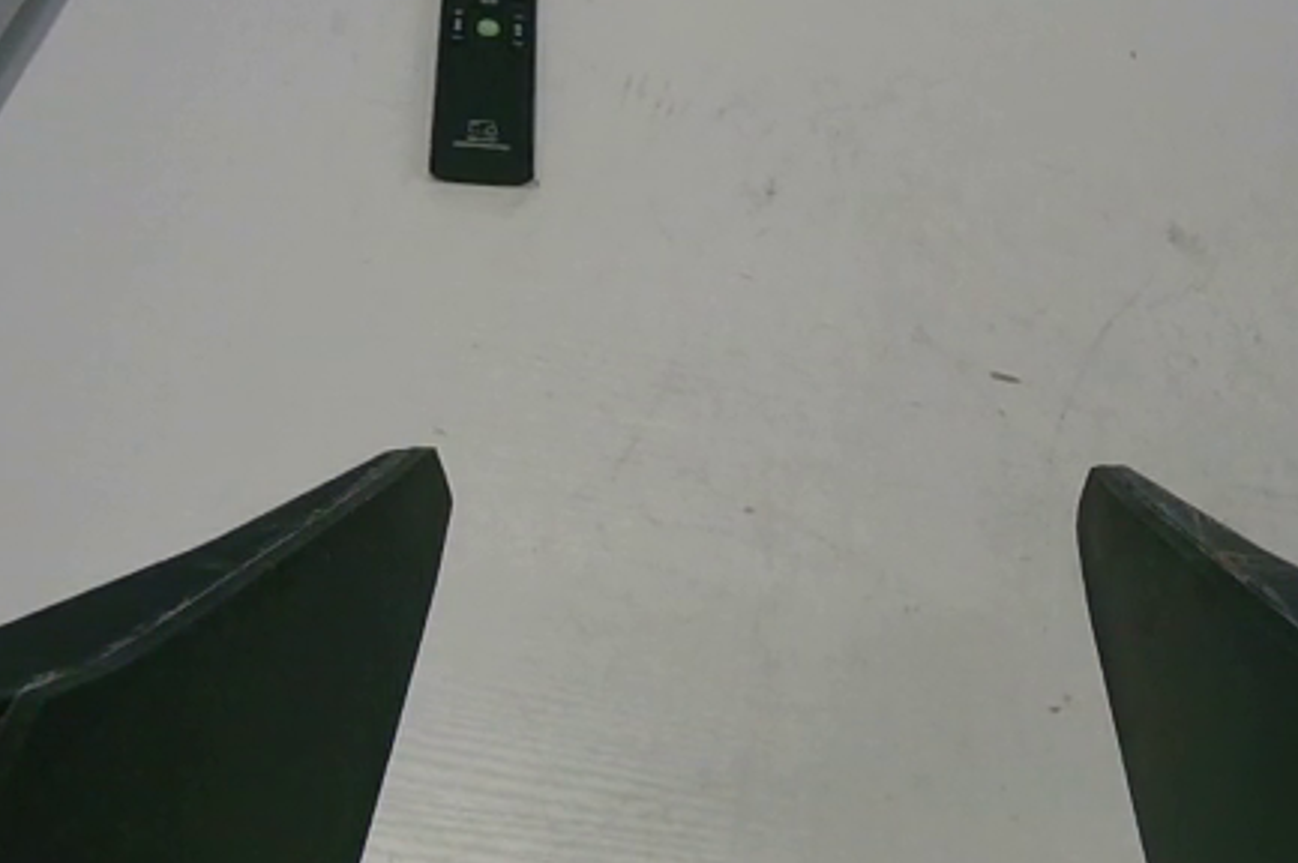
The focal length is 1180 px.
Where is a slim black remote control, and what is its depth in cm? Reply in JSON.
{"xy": [487, 37], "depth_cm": 48.6}
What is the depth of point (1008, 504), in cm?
44.3
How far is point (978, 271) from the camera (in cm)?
49.8
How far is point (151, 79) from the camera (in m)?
0.451
